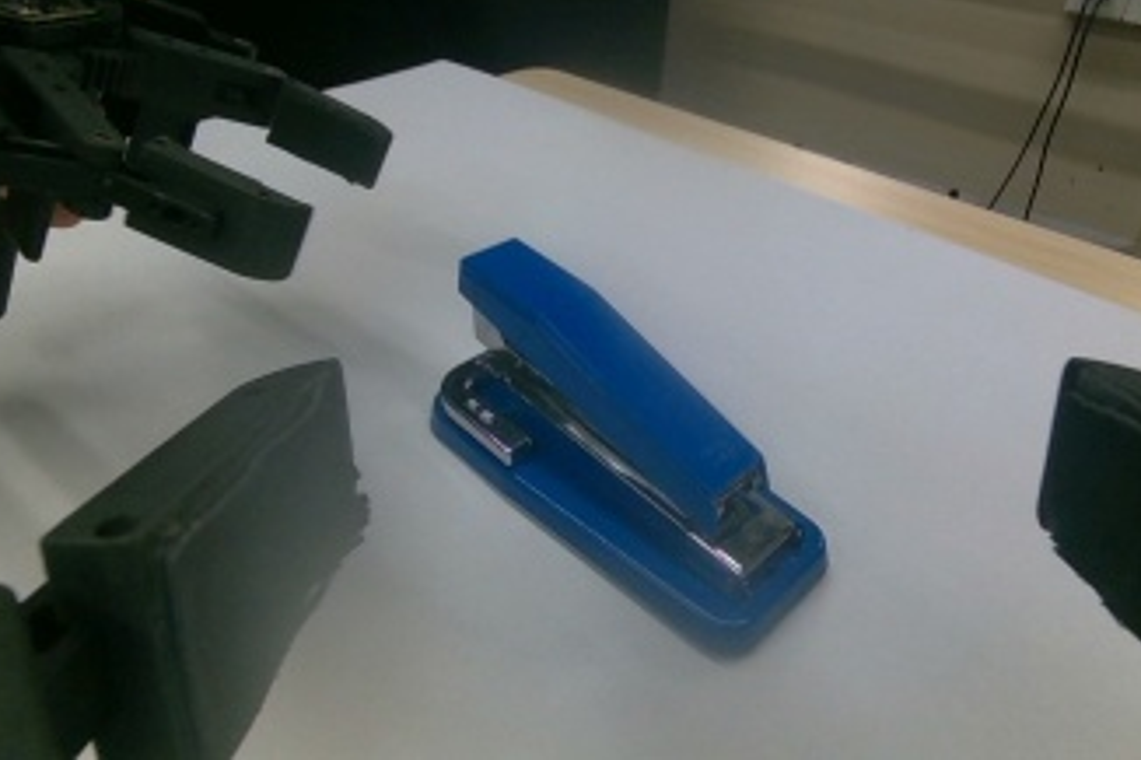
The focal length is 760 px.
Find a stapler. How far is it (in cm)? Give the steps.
Pixel: (572, 415)
Opposite edges: (477, 329), (788, 606)
Size in pixels = √((788 − 477)² + (606 − 329)²) = 416 px
True size ≈ 12.7 cm
Depth = focal length × true size ÷ size in pixels = 760 × 12.7 ÷ 416 = 23.2 cm
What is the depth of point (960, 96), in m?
1.353
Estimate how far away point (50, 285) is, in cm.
32.6
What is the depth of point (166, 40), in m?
0.236
